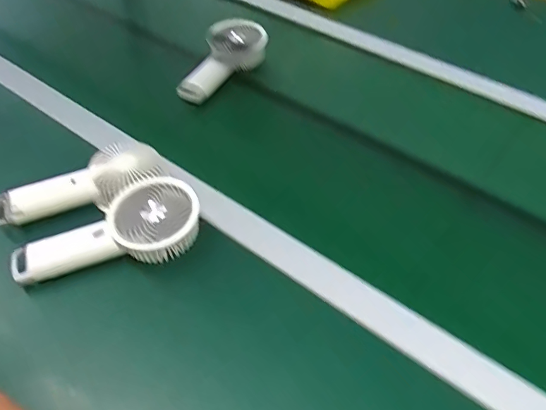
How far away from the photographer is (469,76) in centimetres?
78.6

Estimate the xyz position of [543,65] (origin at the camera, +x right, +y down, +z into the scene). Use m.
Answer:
(0.531, -0.274, 0.890)

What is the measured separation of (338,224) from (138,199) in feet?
1.37

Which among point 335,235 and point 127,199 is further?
point 335,235

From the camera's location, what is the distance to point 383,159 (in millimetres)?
819

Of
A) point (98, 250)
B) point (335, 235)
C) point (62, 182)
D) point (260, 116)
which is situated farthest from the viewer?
point (335, 235)

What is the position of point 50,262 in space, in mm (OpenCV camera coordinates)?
(-209, 54, 425)

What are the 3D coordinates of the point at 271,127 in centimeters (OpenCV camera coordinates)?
(-0.2, -12.0, 70.2)

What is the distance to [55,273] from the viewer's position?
424 millimetres

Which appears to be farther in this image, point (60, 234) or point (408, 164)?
point (408, 164)

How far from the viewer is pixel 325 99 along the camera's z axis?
2.479 ft

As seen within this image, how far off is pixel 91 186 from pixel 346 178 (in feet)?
1.44

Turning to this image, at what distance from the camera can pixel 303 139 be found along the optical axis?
0.73 m

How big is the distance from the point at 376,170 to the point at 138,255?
0.51 m

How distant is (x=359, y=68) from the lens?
2.573ft

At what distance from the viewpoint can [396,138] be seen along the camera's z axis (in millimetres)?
824

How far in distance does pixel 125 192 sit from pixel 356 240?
481 mm

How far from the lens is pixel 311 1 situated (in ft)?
2.92

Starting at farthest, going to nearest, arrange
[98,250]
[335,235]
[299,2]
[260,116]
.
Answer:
[299,2] > [335,235] > [260,116] > [98,250]

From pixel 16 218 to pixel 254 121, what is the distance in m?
0.36

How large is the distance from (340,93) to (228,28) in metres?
0.21

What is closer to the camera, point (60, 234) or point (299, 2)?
point (60, 234)

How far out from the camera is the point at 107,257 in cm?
43.9
